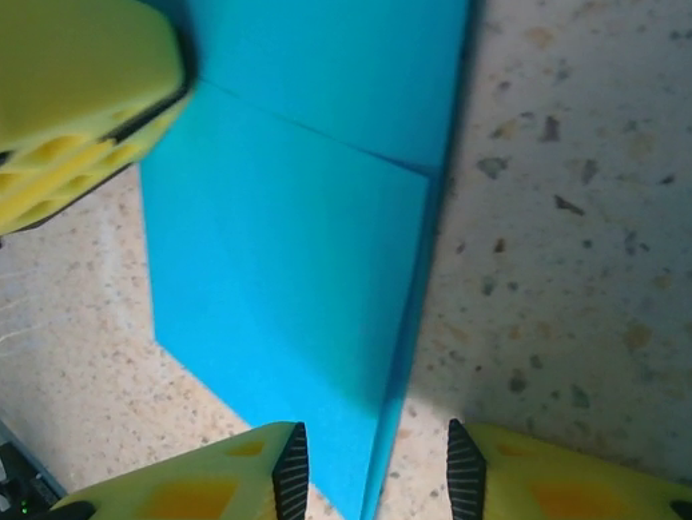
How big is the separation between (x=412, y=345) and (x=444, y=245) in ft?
0.071

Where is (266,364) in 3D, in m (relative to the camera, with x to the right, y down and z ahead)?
(-0.019, 0.026, 0.130)

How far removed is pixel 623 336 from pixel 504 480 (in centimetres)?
2.5

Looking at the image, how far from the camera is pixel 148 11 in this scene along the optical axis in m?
0.100

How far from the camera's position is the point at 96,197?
17.2cm

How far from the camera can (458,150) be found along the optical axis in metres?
0.076

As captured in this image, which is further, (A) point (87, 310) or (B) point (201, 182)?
(A) point (87, 310)

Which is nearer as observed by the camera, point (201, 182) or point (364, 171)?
point (364, 171)

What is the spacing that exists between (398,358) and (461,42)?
5.6 cm

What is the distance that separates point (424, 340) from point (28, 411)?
1.220ft

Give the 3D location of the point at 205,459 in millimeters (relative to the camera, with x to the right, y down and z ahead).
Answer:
(-20, 28, 76)

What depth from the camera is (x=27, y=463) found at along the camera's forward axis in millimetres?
428

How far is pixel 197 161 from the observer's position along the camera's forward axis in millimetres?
124

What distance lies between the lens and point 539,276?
0.242ft

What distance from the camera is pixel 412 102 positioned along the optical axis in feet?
0.256

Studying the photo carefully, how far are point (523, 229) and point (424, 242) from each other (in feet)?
0.057

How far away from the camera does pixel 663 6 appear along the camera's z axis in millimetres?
54

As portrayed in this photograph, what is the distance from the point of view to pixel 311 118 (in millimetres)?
94

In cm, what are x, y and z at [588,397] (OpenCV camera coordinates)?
(3.5, 2.0, 7.4)

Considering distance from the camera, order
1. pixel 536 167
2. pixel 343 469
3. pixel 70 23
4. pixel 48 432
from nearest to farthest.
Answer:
pixel 536 167 < pixel 70 23 < pixel 343 469 < pixel 48 432

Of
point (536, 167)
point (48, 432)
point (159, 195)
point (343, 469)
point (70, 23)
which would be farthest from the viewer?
point (48, 432)

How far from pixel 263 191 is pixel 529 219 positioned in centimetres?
5.7
